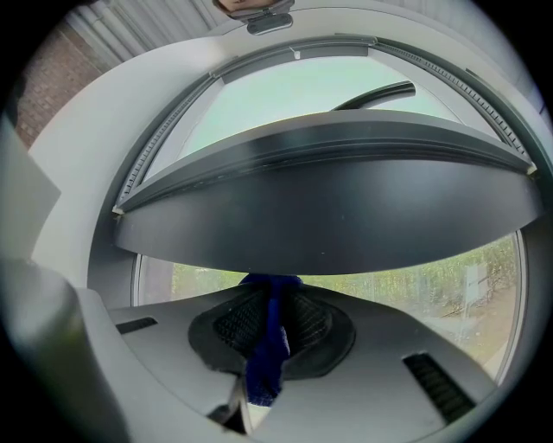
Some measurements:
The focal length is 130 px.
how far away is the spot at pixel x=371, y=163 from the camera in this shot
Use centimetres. 7.8
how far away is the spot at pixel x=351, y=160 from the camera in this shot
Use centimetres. 8.2
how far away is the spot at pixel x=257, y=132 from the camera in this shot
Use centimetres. 8.4
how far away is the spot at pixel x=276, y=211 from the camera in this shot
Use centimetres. 9.1
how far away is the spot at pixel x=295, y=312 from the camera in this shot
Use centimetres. 8.5
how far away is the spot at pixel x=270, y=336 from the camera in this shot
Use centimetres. 9.6
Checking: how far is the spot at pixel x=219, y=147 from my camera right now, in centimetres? 9.1
